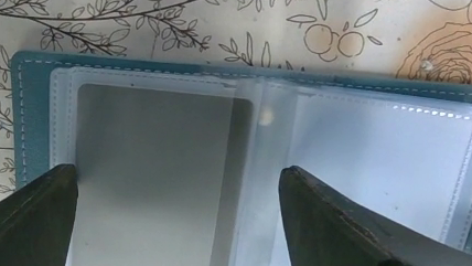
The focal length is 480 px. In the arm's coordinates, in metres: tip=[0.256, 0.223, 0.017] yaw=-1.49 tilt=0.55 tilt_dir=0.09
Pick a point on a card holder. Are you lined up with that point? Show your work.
Card holder: pixel (180, 141)
Going straight down, the gripper lands at: (177, 168)
Error right in the picture ~ 0.001 m
Error up in the picture ~ 0.009 m
Picture right, in the arm's axes = (cos(yaw), sin(yaw)) = (cos(-1.49), sin(-1.49)) = (0.081, -0.997)
Picture up, in the arm's axes = (-sin(yaw), cos(yaw)) = (0.997, 0.081)
Move = error right * picture right + error up * picture up = 0.001 * (0.081, -0.997) + 0.009 * (0.997, 0.081) = (0.009, 0.000) m
Goal = tip + move = (0.256, 0.223) + (0.009, 0.000) = (0.265, 0.223) m
Length of the move = sqrt(0.009**2 + 0.000**2) = 0.009 m
Lined up (within 0.02 m)? 0.009 < 0.02, so yes
